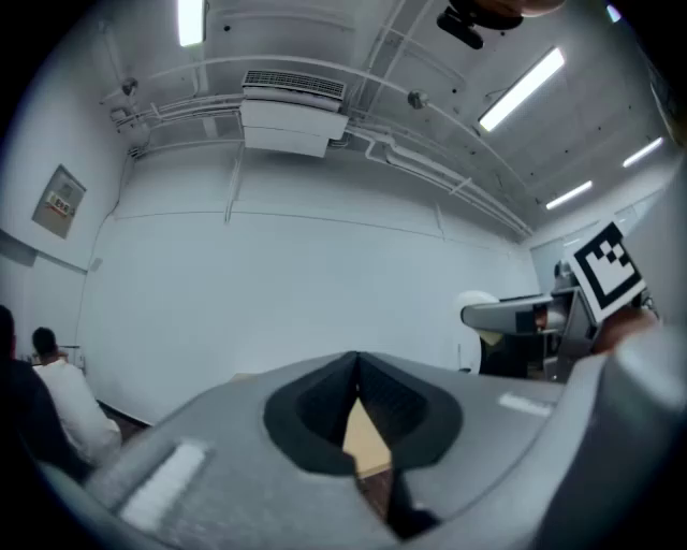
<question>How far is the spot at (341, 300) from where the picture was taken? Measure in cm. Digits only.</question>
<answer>136.1</answer>
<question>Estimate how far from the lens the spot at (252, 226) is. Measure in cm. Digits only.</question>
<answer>129.2</answer>
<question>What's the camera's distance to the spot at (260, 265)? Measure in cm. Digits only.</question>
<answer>123.3</answer>
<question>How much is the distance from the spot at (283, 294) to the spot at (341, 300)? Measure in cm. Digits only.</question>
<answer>47.9</answer>
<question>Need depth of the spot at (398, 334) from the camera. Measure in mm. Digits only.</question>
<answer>1431</answer>
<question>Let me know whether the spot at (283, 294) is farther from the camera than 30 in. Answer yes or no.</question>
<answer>yes</answer>
